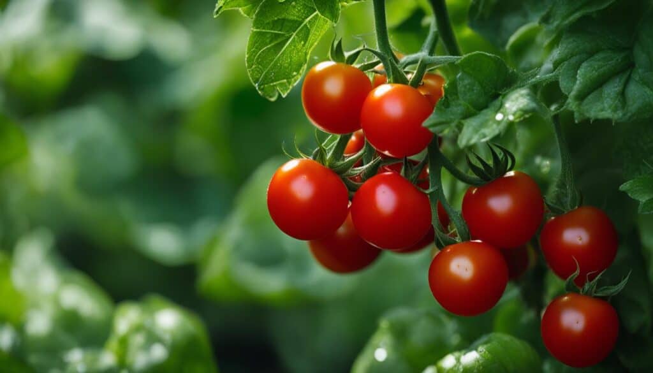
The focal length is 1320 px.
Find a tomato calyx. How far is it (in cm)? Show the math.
Pixel: (594, 285)
Endpoints: (565, 283), (625, 287)
Apparent size = sqrt((625 - 565)^2 + (287 - 283)^2) = 60 px
True size ≈ 2.1 cm
Depth = focal length * true size / apparent size = 1320 * 2.1 / 60 = 46.2 cm
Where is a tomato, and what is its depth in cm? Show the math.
Pixel: (307, 199)
Endpoints: (274, 174), (339, 225)
Apparent size = sqrt((339 - 274)^2 + (225 - 174)^2) = 83 px
True size ≈ 2.9 cm
Depth = focal length * true size / apparent size = 1320 * 2.9 / 83 = 46.1 cm
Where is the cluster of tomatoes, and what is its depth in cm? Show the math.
Pixel: (411, 213)
Endpoints: (304, 109), (618, 321)
Apparent size = sqrt((618 - 304)^2 + (321 - 109)^2) = 379 px
True size ≈ 13.2 cm
Depth = focal length * true size / apparent size = 1320 * 13.2 / 379 = 46.0 cm
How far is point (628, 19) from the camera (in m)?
0.476
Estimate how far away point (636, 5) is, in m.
0.478
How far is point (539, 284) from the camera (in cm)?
56.2
